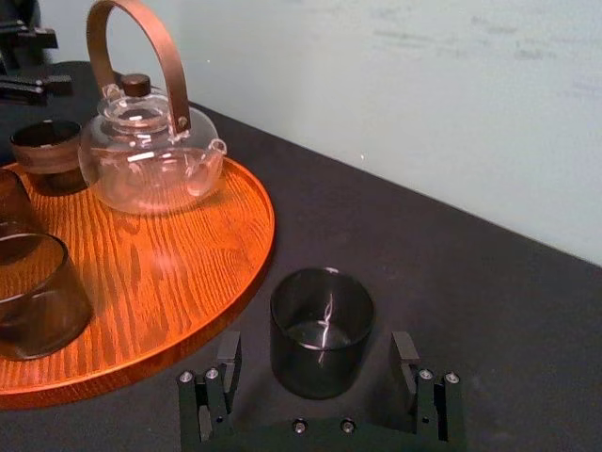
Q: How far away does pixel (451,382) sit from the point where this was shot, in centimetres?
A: 15 centimetres
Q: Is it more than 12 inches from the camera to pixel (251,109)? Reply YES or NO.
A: YES
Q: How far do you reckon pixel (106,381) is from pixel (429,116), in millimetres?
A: 380 millimetres
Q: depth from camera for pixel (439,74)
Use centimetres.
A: 37 centimetres
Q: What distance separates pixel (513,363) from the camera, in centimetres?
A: 27 centimetres
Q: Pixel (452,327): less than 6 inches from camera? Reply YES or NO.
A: NO
